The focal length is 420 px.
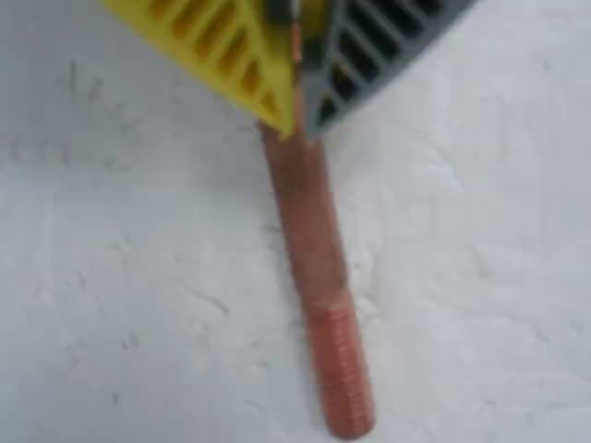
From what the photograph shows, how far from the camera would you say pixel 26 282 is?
0.145m

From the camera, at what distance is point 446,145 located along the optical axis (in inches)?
5.37

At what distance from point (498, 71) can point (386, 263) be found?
7.1cm

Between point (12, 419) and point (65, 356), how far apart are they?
3.2 cm

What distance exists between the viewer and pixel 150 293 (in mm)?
144

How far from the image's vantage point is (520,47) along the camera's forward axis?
0.131 metres

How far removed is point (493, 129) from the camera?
0.445ft

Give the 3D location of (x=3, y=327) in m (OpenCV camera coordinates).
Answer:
(-0.102, 0.037, 0.146)

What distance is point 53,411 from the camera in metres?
0.149

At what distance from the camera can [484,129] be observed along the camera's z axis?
0.136m

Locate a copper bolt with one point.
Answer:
[314,278]

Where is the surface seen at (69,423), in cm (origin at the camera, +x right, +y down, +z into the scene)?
(-8.0, 7.2, 14.9)

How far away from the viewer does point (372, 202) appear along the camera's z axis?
14.0 centimetres
